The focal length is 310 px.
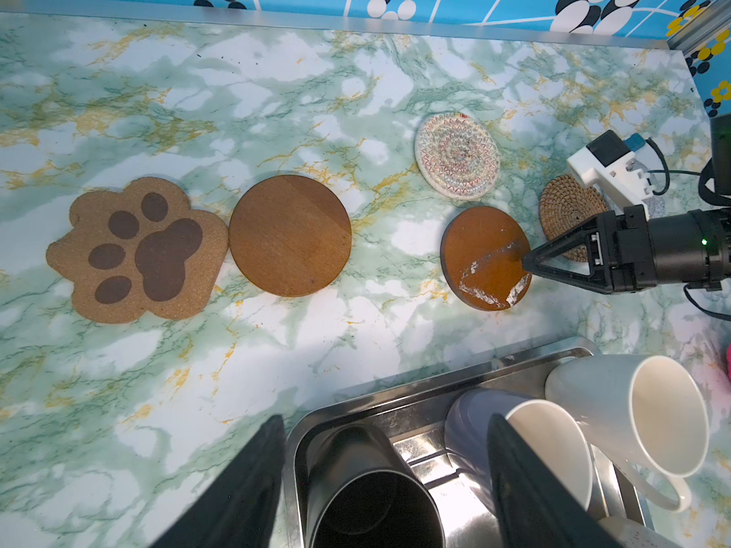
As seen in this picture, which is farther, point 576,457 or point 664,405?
point 664,405

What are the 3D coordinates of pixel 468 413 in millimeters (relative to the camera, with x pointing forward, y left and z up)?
(268, -90, -112)

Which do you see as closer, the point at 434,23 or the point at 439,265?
the point at 439,265

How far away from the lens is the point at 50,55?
282 millimetres

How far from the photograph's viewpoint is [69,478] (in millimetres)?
242

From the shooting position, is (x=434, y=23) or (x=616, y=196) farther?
(x=434, y=23)

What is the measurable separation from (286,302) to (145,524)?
0.177 m

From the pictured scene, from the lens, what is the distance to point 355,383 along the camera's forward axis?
0.290 m

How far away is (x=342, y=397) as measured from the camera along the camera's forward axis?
285 millimetres

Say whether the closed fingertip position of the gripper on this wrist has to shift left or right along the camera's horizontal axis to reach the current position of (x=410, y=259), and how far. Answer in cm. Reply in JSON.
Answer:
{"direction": "right", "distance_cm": 4.4}

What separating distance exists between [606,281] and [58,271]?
1.479 feet

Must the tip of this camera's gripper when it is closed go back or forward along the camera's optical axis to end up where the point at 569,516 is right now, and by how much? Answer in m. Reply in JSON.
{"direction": "back", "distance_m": 0.037}

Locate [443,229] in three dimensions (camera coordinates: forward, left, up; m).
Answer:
(0.331, -0.087, 0.047)

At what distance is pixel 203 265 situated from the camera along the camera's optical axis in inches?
10.79

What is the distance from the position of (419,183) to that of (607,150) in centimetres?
18.4

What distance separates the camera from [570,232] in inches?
11.46

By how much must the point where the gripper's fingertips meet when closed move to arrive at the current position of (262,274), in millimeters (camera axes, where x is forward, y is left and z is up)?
(181, 95, 46)

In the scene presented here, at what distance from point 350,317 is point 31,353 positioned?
239 millimetres

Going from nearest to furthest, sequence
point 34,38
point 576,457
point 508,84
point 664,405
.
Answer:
point 576,457 < point 664,405 < point 34,38 < point 508,84

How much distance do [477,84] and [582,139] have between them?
16.6 cm

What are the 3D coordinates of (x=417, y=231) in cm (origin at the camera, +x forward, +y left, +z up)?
(32.5, -5.7, 4.4)

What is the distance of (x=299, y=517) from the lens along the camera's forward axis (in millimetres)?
256

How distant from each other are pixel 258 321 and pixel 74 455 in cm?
14.7

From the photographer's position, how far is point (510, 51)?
0.395 m

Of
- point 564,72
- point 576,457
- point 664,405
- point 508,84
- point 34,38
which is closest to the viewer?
point 576,457

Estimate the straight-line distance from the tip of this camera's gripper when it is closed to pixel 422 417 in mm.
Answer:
220

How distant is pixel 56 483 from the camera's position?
0.790 ft
